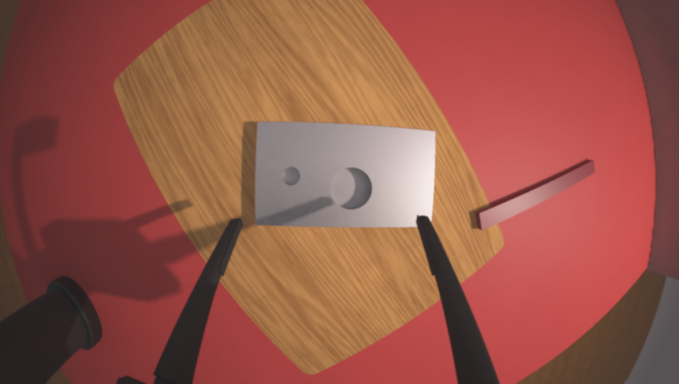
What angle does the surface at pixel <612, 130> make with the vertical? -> 90 degrees
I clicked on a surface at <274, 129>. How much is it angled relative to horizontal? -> 0 degrees
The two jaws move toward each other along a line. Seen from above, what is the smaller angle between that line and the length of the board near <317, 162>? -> 3 degrees
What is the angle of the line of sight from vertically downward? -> 7 degrees
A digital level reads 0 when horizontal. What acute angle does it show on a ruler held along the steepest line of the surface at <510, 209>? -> 0 degrees
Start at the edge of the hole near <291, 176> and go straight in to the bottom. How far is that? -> 0.010 m
